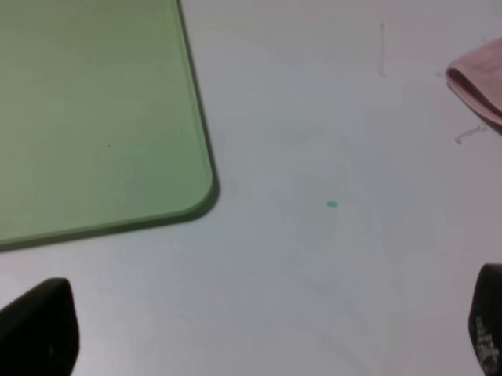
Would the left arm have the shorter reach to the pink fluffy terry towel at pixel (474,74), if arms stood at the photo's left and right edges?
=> no
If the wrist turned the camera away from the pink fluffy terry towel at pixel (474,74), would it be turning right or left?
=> left
